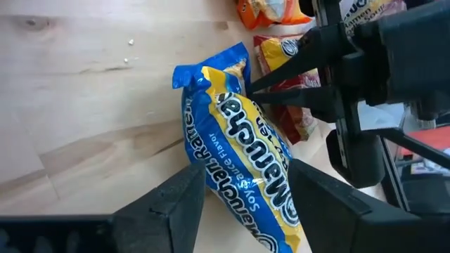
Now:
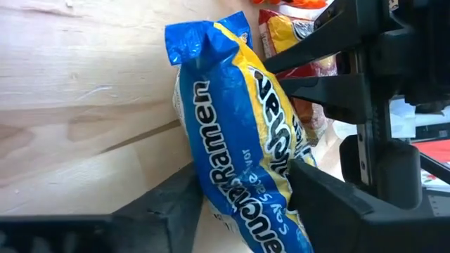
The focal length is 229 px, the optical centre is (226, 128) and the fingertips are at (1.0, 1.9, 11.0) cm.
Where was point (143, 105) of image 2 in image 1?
[176, 121]
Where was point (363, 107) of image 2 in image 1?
[334, 109]
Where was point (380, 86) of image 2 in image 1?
[346, 92]
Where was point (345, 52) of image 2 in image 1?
[322, 67]
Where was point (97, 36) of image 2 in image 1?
[143, 78]
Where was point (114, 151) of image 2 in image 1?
[160, 154]
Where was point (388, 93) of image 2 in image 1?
[354, 97]
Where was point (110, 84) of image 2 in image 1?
[155, 109]
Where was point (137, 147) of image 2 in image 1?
[175, 149]
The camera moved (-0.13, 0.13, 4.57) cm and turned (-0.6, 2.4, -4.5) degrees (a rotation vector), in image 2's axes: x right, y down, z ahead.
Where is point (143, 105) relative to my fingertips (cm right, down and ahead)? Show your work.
In image 1: (176, 121)
Lens distortion: small
Corrected for the turn = (176, 121) rotated by (0.6, -2.4, 4.5) degrees = (167, 114)
Shift in x = 167 - 143 = 24 px
Pixels from centre = 167 - 226 = -59 px
Depth = (focal length · move right - pixels from centre · move ahead) / shift = (229 · (-0.13) - (-59) · 4.57) / 24 = (-29.77 - (-269.63)) / 24 = 239.86 / 24 = 10.0 cm
Right of the camera = (x - centre x) · depth / focal length = (143 - 226) · 10.0 / 229 = -3.6 cm
Down from the camera = (y - centre y) · depth / focal length = (105 - 128) · 10.0 / 229 = -1.0 cm
From the fingertips = (right, down, depth) - fingertips = (-3.6, -1.0, 10.0) - (1.0, 1.9, 11.0) = (-4.6, -2.9, -1.0) cm
Between the fingers? no
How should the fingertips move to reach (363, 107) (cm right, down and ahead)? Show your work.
In image 1: (334, 109)
Lens distortion: small
Corrected for the turn = (334, 109) rotated by (0.6, -2.4, 4.5) degrees = (324, 115)
Shift in x = 324 - 363 = -39 px
Pixels from centre = 324 - 226 = 98 px
Depth = (focal length · move right - pixels from centre · move ahead) / shift = (229 · (-0.13) - 98 · 4.57) / (-39) = (-29.77 - 447.86) / (-39) = -477.63 / (-39) = 12.2 cm
Right of the camera = (x - centre x) · depth / focal length = (363 - 226) · 12.2 / 229 = 7.3 cm
Down from the camera = (y - centre y) · depth / focal length = (107 - 128) · 12.2 / 229 = -1.1 cm
From the fingertips = (right, down, depth) - fingertips = (7.3, -1.1, 12.2) - (1.0, 1.9, 11.0) = (6.3, -3.0, 1.2) cm
Between the fingers? no
